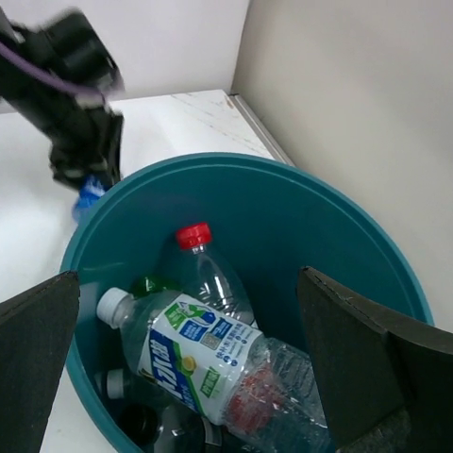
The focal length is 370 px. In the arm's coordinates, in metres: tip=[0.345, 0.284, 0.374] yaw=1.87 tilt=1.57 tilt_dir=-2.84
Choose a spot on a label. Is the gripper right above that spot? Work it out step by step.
Label: at (195, 348)
Spot straight below the gripper: (131, 443)
Gap right in the image ≈ 0.028 m
Gap up in the image ≈ 0.023 m
Image right, in the arm's axes = (cos(yaw), sin(yaw)) = (cos(1.87), sin(1.87)) = (-0.295, 0.956)
Image up, in the arm's axes = (-sin(yaw), cos(yaw)) = (-0.956, -0.295)
Move = gap right × image right + gap up × image up = 0.028 × (-0.295, 0.956) + 0.023 × (-0.956, -0.295) = (-0.030, 0.020) m
New position = tip + move = (0.345, 0.284) + (-0.030, 0.020) = (0.315, 0.304) m
Length of the move = √((-0.030)² + 0.020²) = 0.036 m
Lined up (within 0.02 m)? 0.036 ≥ 0.02, so no
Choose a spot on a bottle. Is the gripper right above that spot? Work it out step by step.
Bottle: at (250, 382)
Spot straight below the gripper: (131, 443)
Gap right in the image ≈ 0.066 m
Gap up in the image ≈ 0.001 m
Image right, in the arm's axes = (cos(yaw), sin(yaw)) = (cos(1.87), sin(1.87)) = (-0.295, 0.956)
Image up, in the arm's axes = (-sin(yaw), cos(yaw)) = (-0.956, -0.295)
Move = gap right × image right + gap up × image up = 0.066 × (-0.295, 0.956) + 0.001 × (-0.956, -0.295) = (-0.020, 0.063) m
New position = tip + move = (0.345, 0.284) + (-0.020, 0.063) = (0.325, 0.347) m
Length of the move = √((-0.020)² + 0.063²) = 0.066 m
Lined up (within 0.02 m)? 0.066 ≥ 0.02, so no
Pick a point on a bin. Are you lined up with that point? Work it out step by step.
Bin: at (277, 221)
Spot straight below the gripper: (131, 443)
Gap right in the image ≈ 0.104 m
Gap up in the image ≈ 0.146 m
Image right, in the arm's axes = (cos(yaw), sin(yaw)) = (cos(1.87), sin(1.87)) = (-0.295, 0.956)
Image up, in the arm's axes = (-sin(yaw), cos(yaw)) = (-0.956, -0.295)
Move = gap right × image right + gap up × image up = 0.104 × (-0.295, 0.956) + 0.146 × (-0.956, -0.295) = (-0.170, 0.056) m
New position = tip + move = (0.345, 0.284) + (-0.170, 0.056) = (0.175, 0.340) m
Length of the move = √((-0.170)² + 0.056²) = 0.179 m
Lined up (within 0.02 m)? 0.179 ≥ 0.02, so no
